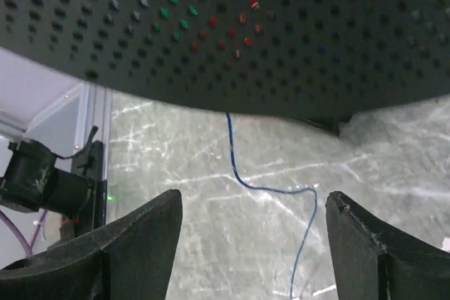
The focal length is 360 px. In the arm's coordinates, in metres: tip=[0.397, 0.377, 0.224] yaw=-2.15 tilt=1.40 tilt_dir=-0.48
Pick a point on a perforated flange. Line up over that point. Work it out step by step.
Perforated flange: pixel (291, 36)
Spot straight below the gripper: (382, 277)
Error right in the picture ~ 0.051 m (measured in the arm's xy plane; from this camera angle, the point appears left of the landing spot)
Error up in the picture ~ 0.005 m
Picture right, in the arm's axes = (cos(yaw), sin(yaw)) = (cos(-2.15), sin(-2.15)) = (-0.547, -0.837)
Picture up, in the arm's axes = (-sin(yaw), cos(yaw)) = (0.837, -0.547)
Move = error right * picture right + error up * picture up = 0.051 * (-0.547, -0.837) + 0.005 * (0.837, -0.547) = (-0.024, -0.045) m
Target = tip + move = (0.397, 0.377) + (-0.024, -0.045) = (0.373, 0.332) m
Distance to move = sqrt((-0.024)**2 + (-0.045)**2) = 0.051 m
Already lined up (within 0.02 m)? 0.051 >= 0.02, so no
